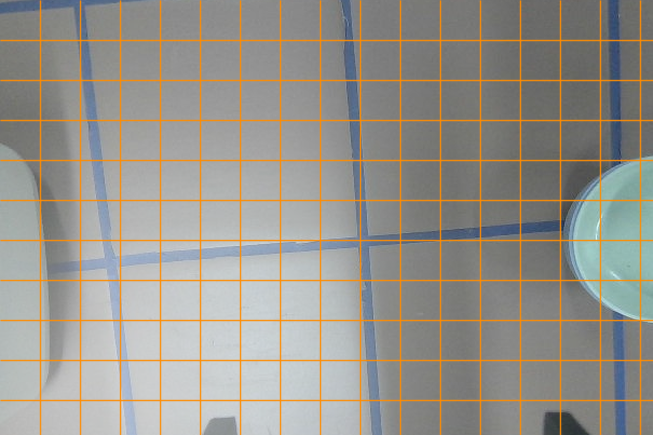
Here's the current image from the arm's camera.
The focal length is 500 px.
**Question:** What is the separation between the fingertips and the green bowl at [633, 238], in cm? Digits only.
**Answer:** 40.3

